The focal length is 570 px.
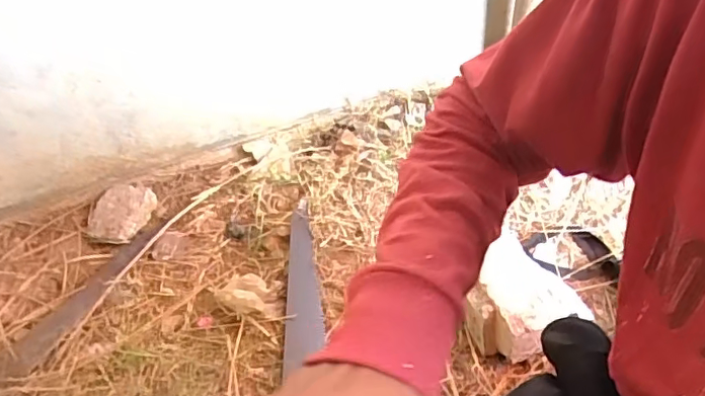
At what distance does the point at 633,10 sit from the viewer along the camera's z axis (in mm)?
254

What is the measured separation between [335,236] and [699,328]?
0.66 m

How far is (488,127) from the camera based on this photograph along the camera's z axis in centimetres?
36.7

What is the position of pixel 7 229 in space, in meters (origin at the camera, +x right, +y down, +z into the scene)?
(-0.568, 0.052, 0.970)

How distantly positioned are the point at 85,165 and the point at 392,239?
780mm

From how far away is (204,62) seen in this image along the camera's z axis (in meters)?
0.99

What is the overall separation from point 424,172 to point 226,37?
2.193ft

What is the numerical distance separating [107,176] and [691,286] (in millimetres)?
931

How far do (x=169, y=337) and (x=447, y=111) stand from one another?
58.1 centimetres

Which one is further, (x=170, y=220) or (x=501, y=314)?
(x=170, y=220)

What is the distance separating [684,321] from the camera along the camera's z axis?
27.5 centimetres

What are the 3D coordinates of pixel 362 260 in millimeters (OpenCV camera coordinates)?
(16, 98, 888)

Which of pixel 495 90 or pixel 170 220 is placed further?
pixel 170 220

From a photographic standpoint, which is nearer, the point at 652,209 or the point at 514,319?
the point at 652,209

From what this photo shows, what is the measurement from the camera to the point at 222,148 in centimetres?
104.4

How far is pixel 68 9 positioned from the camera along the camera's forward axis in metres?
0.83

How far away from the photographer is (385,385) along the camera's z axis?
0.26 meters

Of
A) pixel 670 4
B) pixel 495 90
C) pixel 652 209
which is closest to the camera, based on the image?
pixel 670 4

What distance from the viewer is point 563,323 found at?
466 millimetres

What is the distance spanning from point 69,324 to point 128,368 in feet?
0.45

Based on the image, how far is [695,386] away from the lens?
277 millimetres

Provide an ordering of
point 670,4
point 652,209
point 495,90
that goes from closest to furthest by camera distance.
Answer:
point 670,4, point 652,209, point 495,90

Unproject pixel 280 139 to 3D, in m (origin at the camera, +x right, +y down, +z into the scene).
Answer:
(-0.133, -0.109, 1.071)
